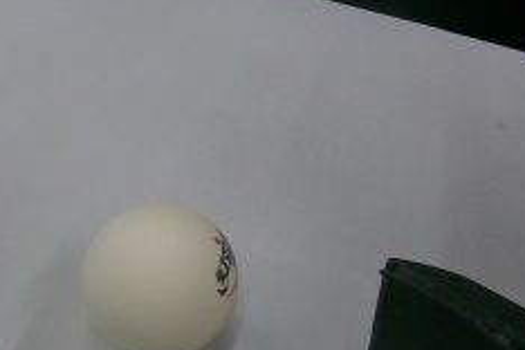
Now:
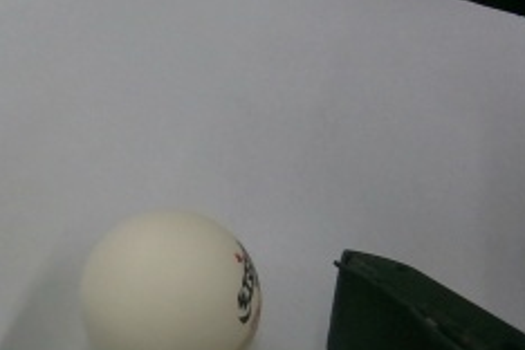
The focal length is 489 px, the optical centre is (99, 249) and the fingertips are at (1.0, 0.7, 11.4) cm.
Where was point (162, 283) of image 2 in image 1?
[152, 262]
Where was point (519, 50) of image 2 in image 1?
[480, 72]
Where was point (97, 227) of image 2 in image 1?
[96, 227]
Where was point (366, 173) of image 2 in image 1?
[343, 180]
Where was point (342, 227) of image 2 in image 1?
[320, 226]
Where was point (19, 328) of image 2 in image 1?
[29, 313]
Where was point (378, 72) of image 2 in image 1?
[353, 92]
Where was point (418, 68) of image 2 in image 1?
[389, 88]
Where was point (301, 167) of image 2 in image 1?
[283, 174]
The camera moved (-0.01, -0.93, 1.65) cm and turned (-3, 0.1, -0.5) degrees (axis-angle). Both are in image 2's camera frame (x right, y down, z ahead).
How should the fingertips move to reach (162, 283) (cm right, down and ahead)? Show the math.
In image 1: (152, 262)
Lens distortion: small
With the camera's turn undone = (152, 262) rotated by (3, -0.1, 0.5) degrees = (151, 237)
Parallax in y = 237 − 283 = -46 px
Pixels from centre = 237 − 249 = -12 px
Depth = (focal length × move down − pixels from centre × move ahead) ÷ parallax = (489 × (-0.93) − (-12) × 1.65) ÷ (-46) = (-454.77 − (-19.8)) ÷ (-46) = -434.97 ÷ (-46) = 9.5 cm
Right of the camera = (x − centre x) × depth ÷ focal length = (162 − 99) × 9.5 ÷ 489 = 1.2 cm
Down from the camera = (y − centre y) × depth ÷ focal length = (283 − 249) × 9.5 ÷ 489 = 0.7 cm
Offset = (right, down, depth) − fingertips = (1.2, 0.7, 9.5) − (1.0, 0.7, 11.4) = (0.2, 0.0, -1.9) cm
Between the fingers? yes
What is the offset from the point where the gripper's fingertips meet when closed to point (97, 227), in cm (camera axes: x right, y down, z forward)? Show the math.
In image 1: (96, 227)
Lens distortion: small
With the camera's turn undone = (96, 227) rotated by (3, -0.1, 0.5) degrees = (95, 201)
Parallax in y = 201 − 227 = -26 px
Pixels from centre = 201 − 249 = -48 px
Depth = (focal length × move down − pixels from centre × move ahead) ÷ parallax = (489 × (-0.93) − (-48) × 1.65) ÷ (-26) = (-454.77 − (-79.2)) ÷ (-26) = -375.57 ÷ (-26) = 14.4 cm
Right of the camera = (x − centre x) × depth ÷ focal length = (97 − 99) × 14.4 ÷ 489 = -0.1 cm
Down from the camera = (y − centre y) × depth ÷ focal length = (227 − 249) × 14.4 ÷ 489 = -0.6 cm
Offset = (right, down, depth) − fingertips = (-0.1, -0.6, 14.4) − (1.0, 0.7, 11.4) = (-1.1, -1.3, 3.0) cm
Between the fingers? no
